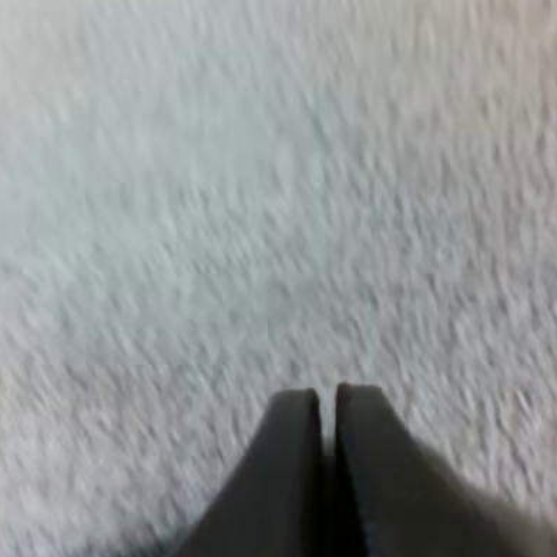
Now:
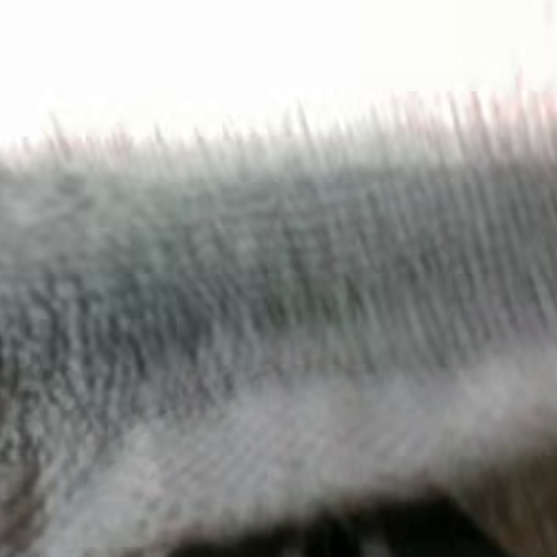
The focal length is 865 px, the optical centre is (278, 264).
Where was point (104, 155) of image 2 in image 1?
out of view
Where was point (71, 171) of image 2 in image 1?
out of view
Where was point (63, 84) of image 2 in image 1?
out of view
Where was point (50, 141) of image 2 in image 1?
out of view
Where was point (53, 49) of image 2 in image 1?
out of view
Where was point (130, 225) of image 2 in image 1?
out of view
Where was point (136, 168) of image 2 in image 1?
out of view
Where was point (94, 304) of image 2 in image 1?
out of view
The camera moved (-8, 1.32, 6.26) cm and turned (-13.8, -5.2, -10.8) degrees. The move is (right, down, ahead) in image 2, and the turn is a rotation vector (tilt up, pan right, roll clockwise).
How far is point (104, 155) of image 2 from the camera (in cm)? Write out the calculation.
In image 1: out of view, so can't triangulate
Estimated depth ≈ 17.4 cm
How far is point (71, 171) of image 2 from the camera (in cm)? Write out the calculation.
In image 1: out of view, so can't triangulate
Estimated depth ≈ 17.6 cm
